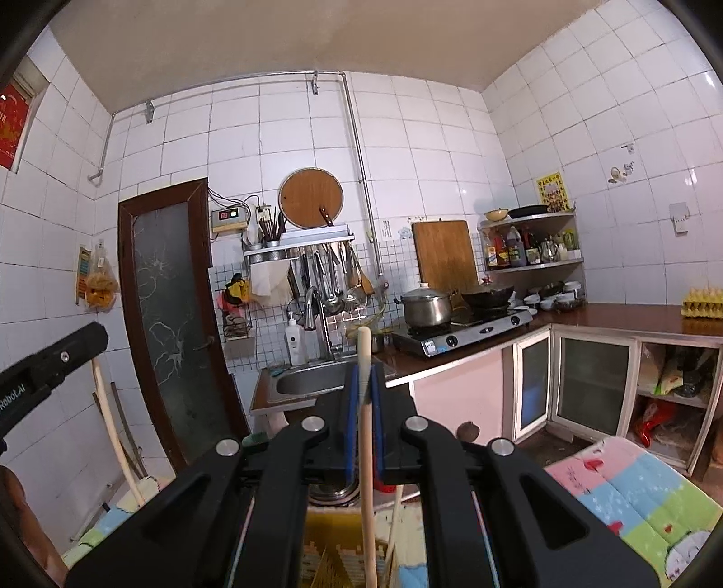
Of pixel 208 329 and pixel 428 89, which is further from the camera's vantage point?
pixel 428 89

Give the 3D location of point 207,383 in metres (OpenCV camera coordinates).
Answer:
(-0.885, 0.493, 1.364)

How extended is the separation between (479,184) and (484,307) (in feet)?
3.457

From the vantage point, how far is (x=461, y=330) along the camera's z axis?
3.989ft

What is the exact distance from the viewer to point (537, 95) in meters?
1.385

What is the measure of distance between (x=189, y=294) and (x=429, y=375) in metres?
1.303

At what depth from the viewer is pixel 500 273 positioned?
5.909 ft

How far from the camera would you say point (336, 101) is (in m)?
1.551

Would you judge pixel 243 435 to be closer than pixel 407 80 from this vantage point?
Yes

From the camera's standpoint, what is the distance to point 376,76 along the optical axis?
163.3 centimetres

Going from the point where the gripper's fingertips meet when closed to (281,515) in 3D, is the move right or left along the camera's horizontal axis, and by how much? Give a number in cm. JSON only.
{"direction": "left", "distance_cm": 1.8}

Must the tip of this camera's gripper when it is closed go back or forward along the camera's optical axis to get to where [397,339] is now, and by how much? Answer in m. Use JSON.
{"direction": "forward", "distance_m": 1.265}

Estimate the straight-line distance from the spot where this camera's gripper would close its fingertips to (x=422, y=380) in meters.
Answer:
1.058

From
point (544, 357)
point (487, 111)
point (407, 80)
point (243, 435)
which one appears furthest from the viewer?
point (487, 111)

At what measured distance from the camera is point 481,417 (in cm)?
123.7

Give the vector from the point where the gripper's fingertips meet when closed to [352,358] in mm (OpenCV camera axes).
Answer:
(-51, 276, 1279)

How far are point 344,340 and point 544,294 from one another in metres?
1.442

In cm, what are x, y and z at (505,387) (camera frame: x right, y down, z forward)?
(74.5, 46.9, 125.7)

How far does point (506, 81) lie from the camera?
5.219 feet

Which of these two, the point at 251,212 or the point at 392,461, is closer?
the point at 392,461

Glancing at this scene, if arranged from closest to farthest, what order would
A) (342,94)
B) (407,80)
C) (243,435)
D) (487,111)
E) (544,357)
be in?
(544,357) → (243,435) → (342,94) → (407,80) → (487,111)

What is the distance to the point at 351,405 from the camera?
9.0cm

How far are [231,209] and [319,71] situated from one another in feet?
3.838

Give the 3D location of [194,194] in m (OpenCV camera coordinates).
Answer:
(-0.975, -0.594, 1.322)

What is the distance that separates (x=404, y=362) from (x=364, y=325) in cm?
41.2

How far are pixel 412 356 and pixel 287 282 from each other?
0.706 meters

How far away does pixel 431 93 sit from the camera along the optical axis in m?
1.767
